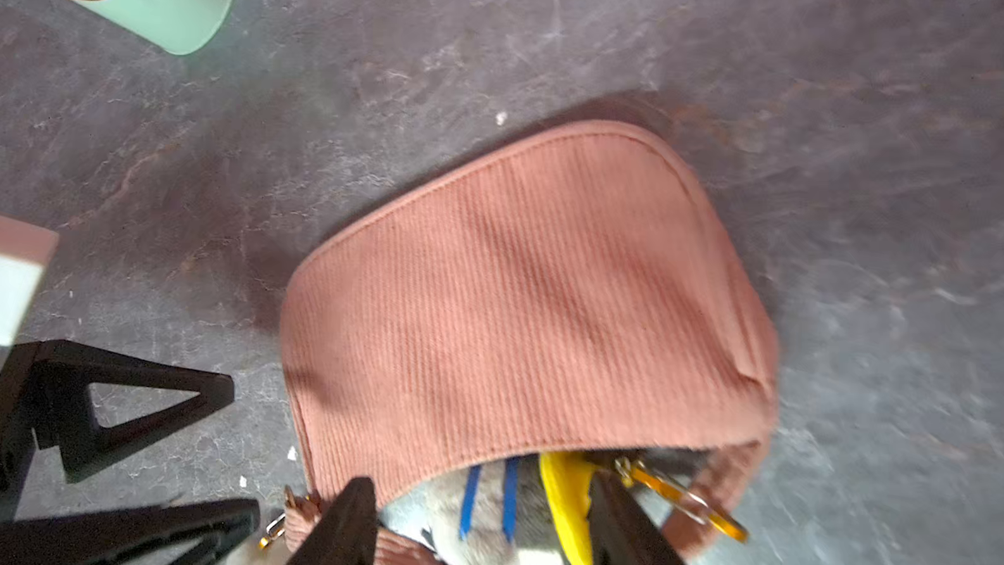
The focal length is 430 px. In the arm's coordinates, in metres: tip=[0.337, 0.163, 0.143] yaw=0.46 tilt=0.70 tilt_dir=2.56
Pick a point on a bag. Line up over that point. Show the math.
Bag: pixel (522, 306)
Spot straight below the gripper: (566, 415)
Gap right in the picture ~ -0.021 m
Gap up in the picture ~ 0.043 m
Picture right, in the arm's axes = (cos(yaw), sin(yaw)) = (cos(0.46), sin(0.46)) = (0.896, 0.444)
Picture up, in the arm's axes = (-sin(yaw), cos(yaw)) = (-0.444, 0.896)
Move = gap right * picture right + gap up * picture up = -0.021 * (0.896, 0.444) + 0.043 * (-0.444, 0.896) = (-0.038, 0.029) m
New position = tip + move = (0.337, 0.163) + (-0.038, 0.029) = (0.299, 0.192) m
Length of the move = sqrt((-0.038)**2 + 0.029**2) = 0.048 m
Lined up before the move (within 0.02 m)? 0.048 >= 0.02, so no
